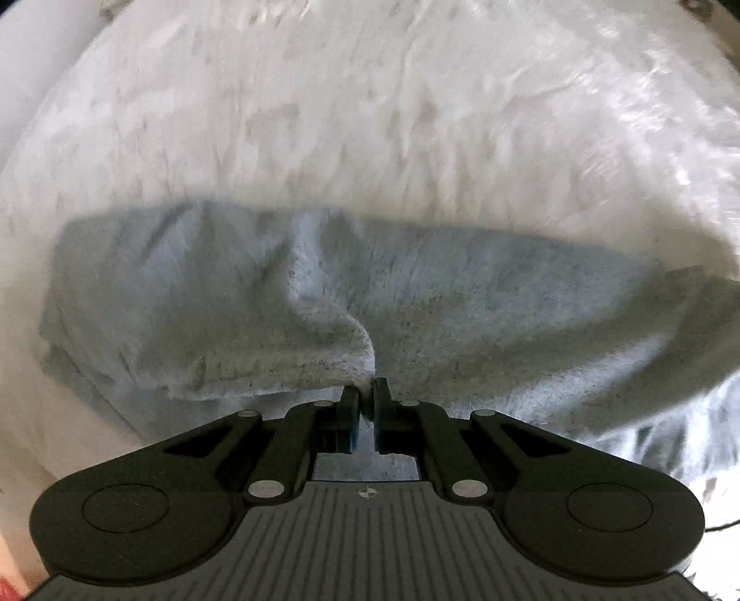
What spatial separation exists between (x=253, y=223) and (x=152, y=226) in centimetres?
9.7

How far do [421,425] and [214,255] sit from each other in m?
0.211

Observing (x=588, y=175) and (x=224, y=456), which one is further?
(x=588, y=175)

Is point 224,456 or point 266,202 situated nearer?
point 224,456

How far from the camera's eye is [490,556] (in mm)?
42

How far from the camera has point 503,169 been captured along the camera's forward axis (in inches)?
9.99

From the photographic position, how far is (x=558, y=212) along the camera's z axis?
0.244 m

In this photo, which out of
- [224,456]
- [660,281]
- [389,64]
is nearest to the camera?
[224,456]

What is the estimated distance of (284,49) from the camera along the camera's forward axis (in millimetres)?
300

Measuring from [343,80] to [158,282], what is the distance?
25.3 cm

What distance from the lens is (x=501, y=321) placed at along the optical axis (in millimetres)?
229

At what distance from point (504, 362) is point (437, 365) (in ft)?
0.155

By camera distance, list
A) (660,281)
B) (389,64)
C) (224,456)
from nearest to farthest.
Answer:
(224,456)
(660,281)
(389,64)

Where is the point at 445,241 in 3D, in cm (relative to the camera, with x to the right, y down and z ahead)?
(5.5, -5.2, 24.0)

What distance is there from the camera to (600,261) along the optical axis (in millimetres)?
239

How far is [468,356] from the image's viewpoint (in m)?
0.222

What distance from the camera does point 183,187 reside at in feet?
0.817

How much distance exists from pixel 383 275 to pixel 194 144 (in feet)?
0.712

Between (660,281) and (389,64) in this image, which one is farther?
(389,64)

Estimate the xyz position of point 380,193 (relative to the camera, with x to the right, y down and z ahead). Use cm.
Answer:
(0.9, -9.1, 24.9)

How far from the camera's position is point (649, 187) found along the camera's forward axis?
246 mm

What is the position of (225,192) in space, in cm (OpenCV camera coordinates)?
(-11.5, -9.8, 24.7)

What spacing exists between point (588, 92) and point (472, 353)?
1.148ft
